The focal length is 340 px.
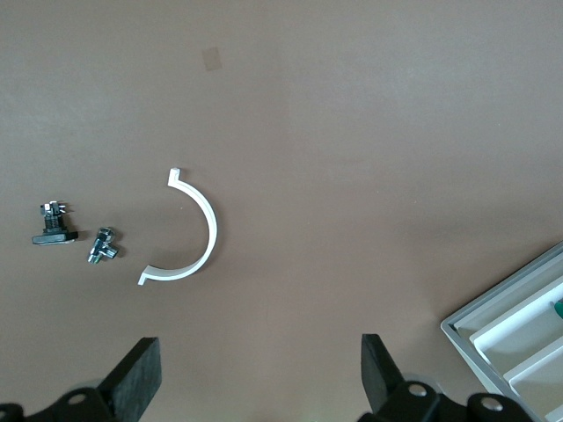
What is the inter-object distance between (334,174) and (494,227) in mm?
279

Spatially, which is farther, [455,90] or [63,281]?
[63,281]

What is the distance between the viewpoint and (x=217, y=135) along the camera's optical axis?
0.51 metres

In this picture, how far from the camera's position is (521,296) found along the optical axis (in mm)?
538

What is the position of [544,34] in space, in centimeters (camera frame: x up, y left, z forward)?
(25.8, -37.2, 48.5)

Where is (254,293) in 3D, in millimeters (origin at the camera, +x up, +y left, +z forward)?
(-130, 49, 567)

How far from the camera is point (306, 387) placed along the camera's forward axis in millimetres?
612

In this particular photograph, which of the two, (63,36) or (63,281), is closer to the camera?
(63,36)

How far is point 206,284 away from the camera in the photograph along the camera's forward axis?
562 millimetres

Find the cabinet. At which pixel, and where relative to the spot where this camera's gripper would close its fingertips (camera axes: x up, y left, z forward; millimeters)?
(518, 343), offset (-125, -351, 327)

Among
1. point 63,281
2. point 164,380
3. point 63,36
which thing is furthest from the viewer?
point 164,380

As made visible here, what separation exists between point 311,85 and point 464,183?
0.28 meters

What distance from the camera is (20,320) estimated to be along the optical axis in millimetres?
569

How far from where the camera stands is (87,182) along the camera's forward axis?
51.9 cm

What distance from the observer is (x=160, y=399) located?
0.61m

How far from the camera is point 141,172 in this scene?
51.7 centimetres

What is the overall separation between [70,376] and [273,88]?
0.60 metres

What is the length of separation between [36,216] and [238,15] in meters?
0.43
